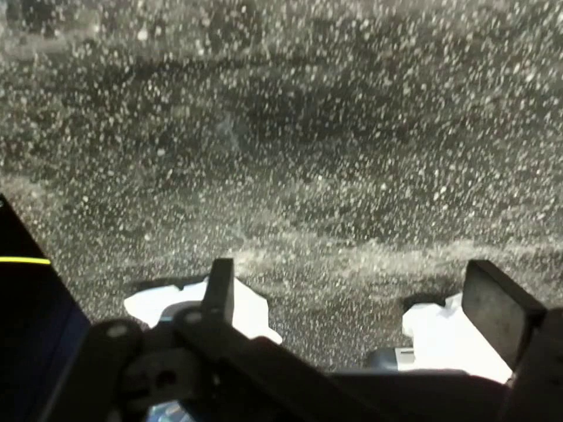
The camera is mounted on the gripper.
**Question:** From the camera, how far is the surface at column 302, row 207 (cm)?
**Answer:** 30.1 cm.

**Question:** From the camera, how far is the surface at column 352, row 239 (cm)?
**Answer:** 32.4 cm.

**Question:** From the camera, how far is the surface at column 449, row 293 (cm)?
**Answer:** 36.9 cm.

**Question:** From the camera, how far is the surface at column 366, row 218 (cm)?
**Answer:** 30.9 cm.

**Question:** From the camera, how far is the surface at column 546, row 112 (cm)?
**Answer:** 25.2 cm.

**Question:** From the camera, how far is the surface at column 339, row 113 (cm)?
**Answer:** 25.1 cm.

